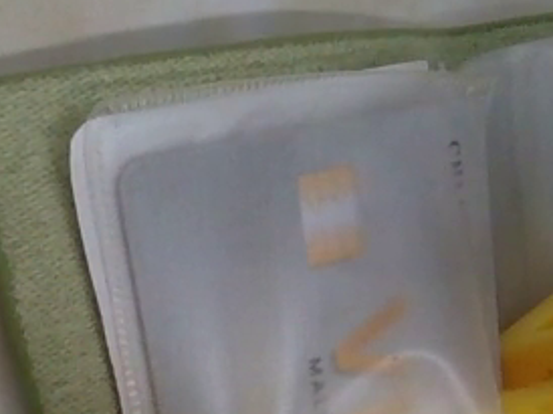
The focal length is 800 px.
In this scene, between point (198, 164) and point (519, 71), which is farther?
point (519, 71)

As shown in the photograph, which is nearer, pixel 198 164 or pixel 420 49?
pixel 198 164

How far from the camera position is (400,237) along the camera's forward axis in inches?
4.24

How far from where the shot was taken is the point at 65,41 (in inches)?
3.45

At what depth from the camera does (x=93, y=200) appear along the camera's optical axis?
0.271 ft

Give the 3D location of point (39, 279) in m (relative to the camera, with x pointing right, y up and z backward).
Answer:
(-0.024, -0.007, -0.080)

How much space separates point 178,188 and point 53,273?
1.7 cm

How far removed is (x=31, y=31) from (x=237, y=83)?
0.081 feet

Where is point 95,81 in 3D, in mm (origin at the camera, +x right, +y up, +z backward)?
(-19, 13, -86)

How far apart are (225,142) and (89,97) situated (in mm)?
16

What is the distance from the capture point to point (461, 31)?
135 millimetres

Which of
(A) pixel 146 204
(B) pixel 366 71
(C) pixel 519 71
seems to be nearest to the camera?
(A) pixel 146 204

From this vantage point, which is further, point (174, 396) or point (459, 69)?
point (459, 69)

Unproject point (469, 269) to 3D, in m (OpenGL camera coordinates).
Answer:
(0.027, -0.009, -0.115)

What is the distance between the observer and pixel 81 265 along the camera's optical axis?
8.3cm

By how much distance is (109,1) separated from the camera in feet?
0.30

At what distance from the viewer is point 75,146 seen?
8.2cm

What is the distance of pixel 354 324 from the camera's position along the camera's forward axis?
0.10 meters

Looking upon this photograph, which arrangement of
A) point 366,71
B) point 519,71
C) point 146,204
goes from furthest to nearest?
point 519,71, point 366,71, point 146,204

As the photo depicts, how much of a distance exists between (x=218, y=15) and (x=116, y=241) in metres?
0.04

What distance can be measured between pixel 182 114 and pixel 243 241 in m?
0.02

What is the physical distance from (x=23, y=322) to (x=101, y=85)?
0.03 m

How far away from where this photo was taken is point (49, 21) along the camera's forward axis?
3.41 inches
